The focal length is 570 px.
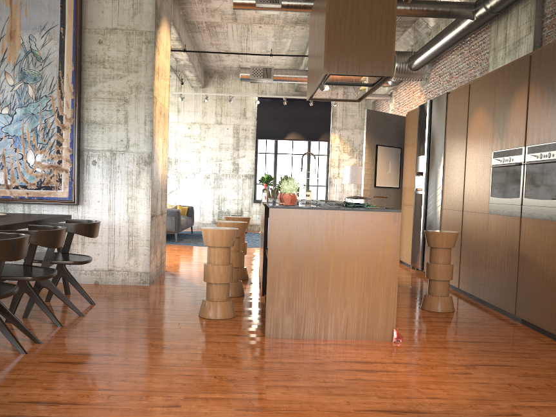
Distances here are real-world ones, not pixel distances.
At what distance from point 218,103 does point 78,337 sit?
14600 mm

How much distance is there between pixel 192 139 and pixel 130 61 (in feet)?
36.6

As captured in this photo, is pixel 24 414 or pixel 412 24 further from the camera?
pixel 412 24

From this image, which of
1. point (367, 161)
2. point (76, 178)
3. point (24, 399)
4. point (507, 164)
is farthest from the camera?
point (367, 161)

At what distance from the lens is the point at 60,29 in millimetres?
7694

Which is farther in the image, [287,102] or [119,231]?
[287,102]

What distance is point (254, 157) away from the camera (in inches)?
751

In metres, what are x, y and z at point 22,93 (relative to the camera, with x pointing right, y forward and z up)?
(-3.47, 7.70, 1.56)

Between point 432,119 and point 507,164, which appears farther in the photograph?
point 432,119

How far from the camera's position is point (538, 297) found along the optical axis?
19.8 ft

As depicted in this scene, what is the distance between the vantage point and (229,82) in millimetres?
18950

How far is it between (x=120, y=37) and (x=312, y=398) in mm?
5868

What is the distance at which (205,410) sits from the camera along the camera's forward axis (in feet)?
11.7

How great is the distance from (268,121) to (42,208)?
12.0m

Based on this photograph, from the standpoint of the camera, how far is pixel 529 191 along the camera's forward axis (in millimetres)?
6330

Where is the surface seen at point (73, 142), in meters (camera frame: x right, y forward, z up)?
(-2.80, 7.76, 0.91)

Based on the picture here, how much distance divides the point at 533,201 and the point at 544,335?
55.6 inches

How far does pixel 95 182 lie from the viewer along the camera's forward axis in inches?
309

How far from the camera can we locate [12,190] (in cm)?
774

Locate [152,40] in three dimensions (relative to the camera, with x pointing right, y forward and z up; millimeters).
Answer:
(-1717, 7817, 2304)

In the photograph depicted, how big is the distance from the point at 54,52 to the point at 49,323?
396cm

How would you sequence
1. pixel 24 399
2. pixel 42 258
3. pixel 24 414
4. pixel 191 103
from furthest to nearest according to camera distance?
pixel 191 103
pixel 42 258
pixel 24 399
pixel 24 414

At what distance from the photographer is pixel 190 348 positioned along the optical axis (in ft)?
16.1
